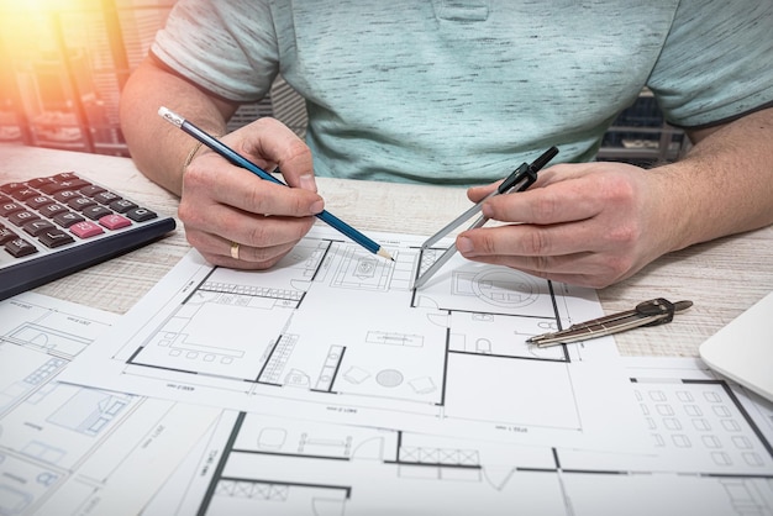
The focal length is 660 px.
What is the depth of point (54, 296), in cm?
41.5
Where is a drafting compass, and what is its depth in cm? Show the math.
Position in the image: (614, 322)
Edges: (527, 342), (692, 303)
Size in the image = √((692 − 527)² + (342 − 303)²) = 170 px
Real size ≈ 9.8 cm
Depth = focal length × real size ÷ size in the image = 660 × 9.8 ÷ 170 = 38.0 cm
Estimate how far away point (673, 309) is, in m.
0.389
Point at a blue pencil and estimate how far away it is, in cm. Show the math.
Position in the image: (269, 178)
Edges: (161, 109), (393, 259)
Size in the image = √((393 − 161)² + (259 − 109)²) = 276 px
Real size ≈ 18.2 cm
Depth = focal length × real size ÷ size in the image = 660 × 18.2 ÷ 276 = 43.5 cm
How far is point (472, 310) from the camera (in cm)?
40.2
